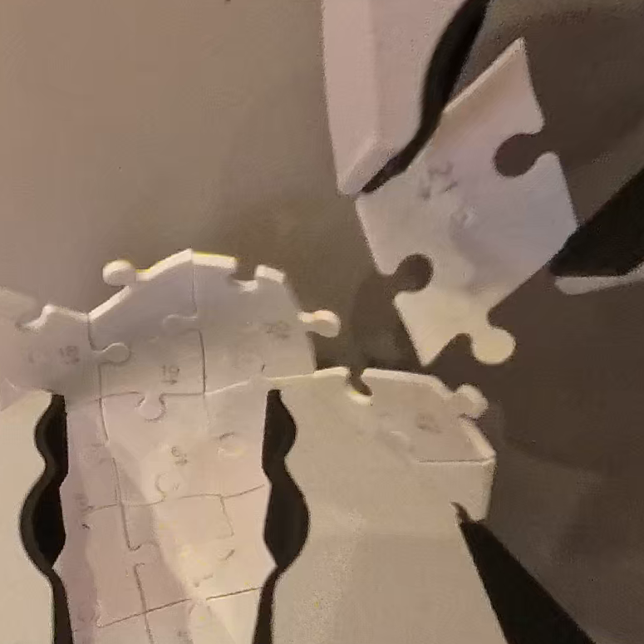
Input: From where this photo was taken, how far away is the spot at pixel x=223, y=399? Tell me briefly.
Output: It's 13.9 centimeters away.
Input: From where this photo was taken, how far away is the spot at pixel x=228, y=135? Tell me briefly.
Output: It's 14.2 centimeters away.
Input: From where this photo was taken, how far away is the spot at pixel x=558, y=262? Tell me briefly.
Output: It's 10.5 centimeters away.
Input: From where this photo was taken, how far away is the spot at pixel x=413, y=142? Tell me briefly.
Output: It's 8.1 centimeters away.
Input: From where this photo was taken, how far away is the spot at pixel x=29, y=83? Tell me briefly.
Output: It's 14.0 centimeters away.
